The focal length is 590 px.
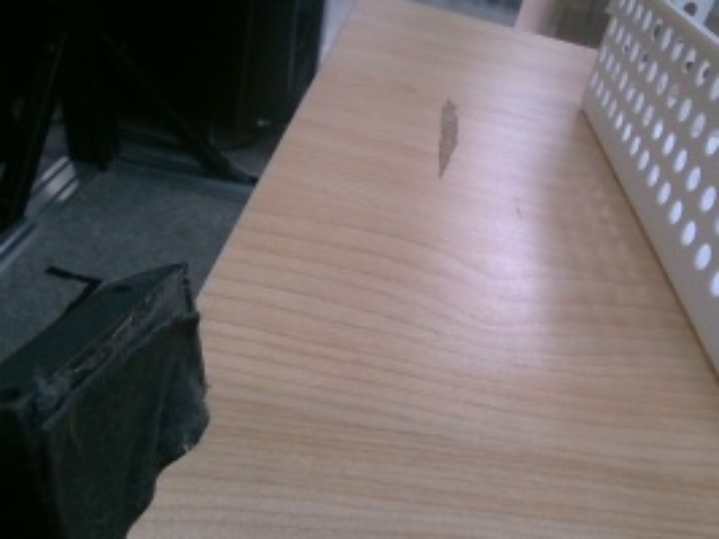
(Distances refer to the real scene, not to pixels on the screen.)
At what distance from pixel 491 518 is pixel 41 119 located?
124.5 cm

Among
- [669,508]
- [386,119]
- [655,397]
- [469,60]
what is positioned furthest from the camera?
[469,60]

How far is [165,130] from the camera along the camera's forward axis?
4.752 ft

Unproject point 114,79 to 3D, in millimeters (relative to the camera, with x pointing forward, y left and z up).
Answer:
(1319, 521, 407)

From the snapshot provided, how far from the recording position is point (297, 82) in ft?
5.07

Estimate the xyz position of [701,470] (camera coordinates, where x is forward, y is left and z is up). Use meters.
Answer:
(0.150, -0.094, -0.055)

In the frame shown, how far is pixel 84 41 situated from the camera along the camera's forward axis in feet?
3.96

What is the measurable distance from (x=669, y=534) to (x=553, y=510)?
0.03 m

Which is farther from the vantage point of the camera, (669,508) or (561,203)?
(561,203)

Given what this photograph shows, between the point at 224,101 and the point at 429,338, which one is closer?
the point at 429,338

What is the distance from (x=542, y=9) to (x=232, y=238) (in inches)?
65.43

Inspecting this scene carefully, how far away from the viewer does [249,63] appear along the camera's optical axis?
1328 mm

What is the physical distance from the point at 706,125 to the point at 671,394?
0.10m

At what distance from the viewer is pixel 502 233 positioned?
0.23 metres

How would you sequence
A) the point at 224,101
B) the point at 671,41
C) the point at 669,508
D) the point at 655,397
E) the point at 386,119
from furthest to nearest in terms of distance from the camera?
the point at 224,101, the point at 386,119, the point at 671,41, the point at 655,397, the point at 669,508

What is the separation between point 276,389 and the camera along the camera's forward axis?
0.15 meters

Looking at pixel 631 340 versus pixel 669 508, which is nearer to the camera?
pixel 669 508

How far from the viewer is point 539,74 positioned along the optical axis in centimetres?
39.7

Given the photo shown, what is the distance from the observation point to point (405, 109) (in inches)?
12.07

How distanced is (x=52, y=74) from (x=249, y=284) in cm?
118.5

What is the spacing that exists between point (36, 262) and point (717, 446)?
3.805ft

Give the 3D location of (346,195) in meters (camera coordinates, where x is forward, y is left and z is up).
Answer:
(0.231, 0.005, 0.029)

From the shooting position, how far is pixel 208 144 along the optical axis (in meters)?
1.35
